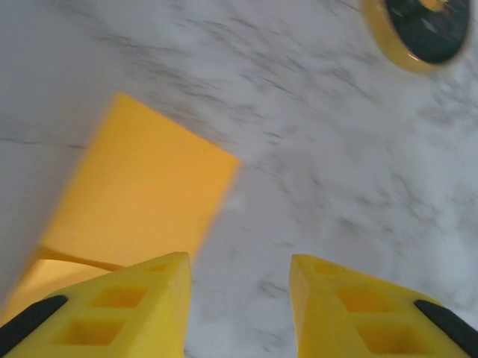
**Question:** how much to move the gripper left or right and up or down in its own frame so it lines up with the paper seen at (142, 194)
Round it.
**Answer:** Left by 7 cm, down by 3 cm.

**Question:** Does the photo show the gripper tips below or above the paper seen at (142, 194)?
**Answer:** Below.

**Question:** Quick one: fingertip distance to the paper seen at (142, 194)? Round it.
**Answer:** Approximately 12 cm.

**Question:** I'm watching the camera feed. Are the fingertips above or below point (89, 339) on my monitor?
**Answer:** Above.

